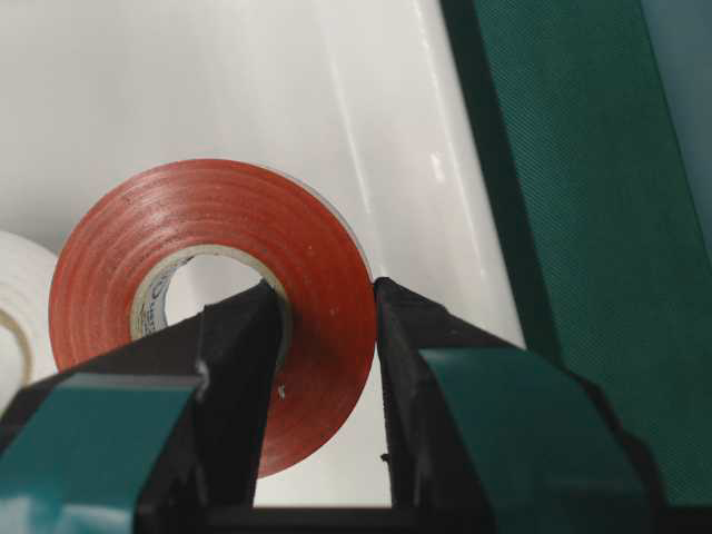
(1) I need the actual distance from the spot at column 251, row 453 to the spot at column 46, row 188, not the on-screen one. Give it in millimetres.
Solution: About 142 millimetres.
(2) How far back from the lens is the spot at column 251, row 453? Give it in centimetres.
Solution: About 12.1 centimetres.
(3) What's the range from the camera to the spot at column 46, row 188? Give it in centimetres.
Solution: About 22.5 centimetres.
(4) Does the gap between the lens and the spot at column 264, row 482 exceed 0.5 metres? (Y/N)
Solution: N.
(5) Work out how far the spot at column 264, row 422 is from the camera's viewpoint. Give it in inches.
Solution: About 5.1 inches.
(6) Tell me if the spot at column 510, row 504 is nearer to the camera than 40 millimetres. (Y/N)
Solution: N.
